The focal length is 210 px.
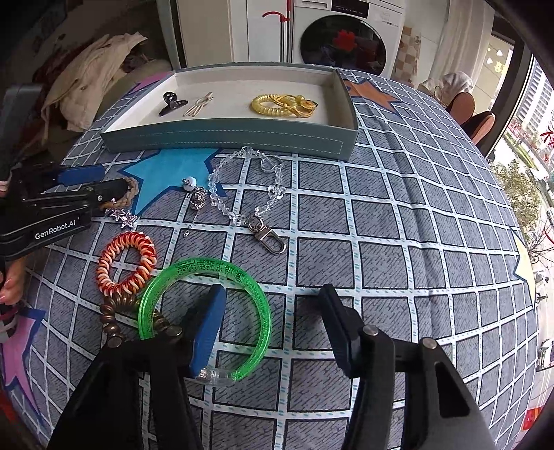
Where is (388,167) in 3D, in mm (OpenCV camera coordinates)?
(117, -69, 181)

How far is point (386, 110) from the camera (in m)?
0.253

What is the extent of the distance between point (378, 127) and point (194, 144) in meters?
0.221

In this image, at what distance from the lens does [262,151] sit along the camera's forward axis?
18.8 centimetres

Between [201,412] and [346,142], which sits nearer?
[201,412]

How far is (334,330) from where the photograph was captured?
85 millimetres

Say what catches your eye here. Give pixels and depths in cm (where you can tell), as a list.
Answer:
- patterned tablecloth (416, 225): 15.1 cm
- silver star charm (125, 216): 15.4 cm
- small pendant (197, 201): 15.5 cm
- green bangle (208, 270)
- red-and-white coil tie (126, 261)
- bronze coil tie (112, 311)

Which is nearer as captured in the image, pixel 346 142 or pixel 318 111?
pixel 346 142

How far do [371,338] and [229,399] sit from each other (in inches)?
3.39

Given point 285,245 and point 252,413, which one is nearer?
point 252,413

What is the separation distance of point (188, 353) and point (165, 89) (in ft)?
1.288

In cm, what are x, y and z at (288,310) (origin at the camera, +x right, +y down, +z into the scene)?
(1.0, 4.4, 12.1)

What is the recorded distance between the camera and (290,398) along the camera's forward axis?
0.095 metres

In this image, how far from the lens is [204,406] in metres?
0.090

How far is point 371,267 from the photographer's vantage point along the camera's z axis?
13.2cm

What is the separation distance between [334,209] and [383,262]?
0.178 feet

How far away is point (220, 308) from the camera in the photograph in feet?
0.337

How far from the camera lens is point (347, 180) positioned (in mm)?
171
